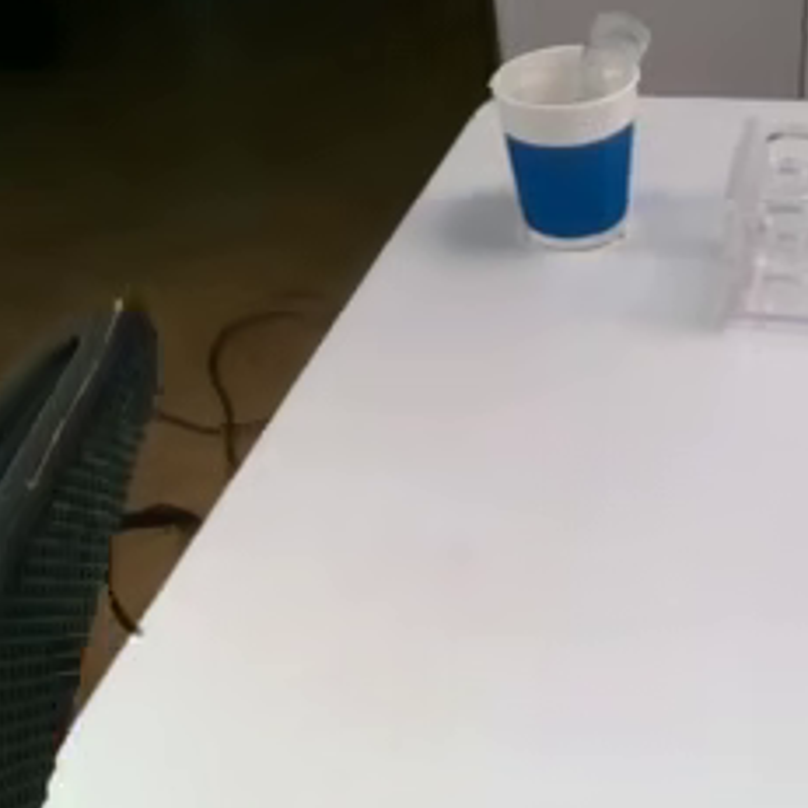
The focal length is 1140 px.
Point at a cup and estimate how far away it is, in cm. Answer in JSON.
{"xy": [564, 131], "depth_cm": 57.4}
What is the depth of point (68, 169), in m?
2.566
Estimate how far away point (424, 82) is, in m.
2.685
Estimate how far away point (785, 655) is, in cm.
40.7
